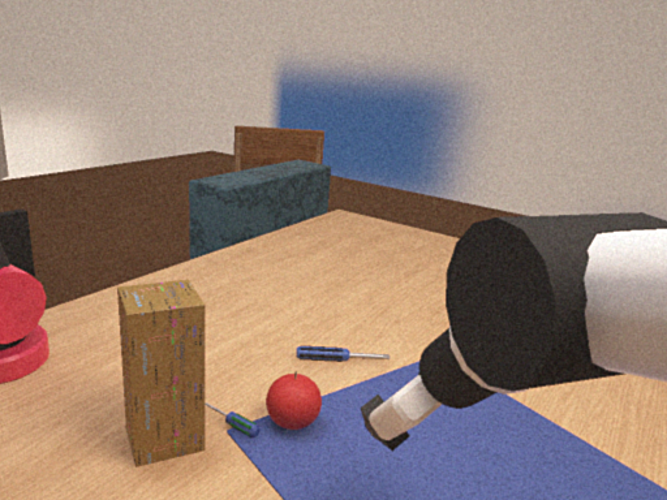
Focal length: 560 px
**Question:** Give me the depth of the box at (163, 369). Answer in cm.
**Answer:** 54.1

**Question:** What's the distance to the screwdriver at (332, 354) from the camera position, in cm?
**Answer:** 79.2

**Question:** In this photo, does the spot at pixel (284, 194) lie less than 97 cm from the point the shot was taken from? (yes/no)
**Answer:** no

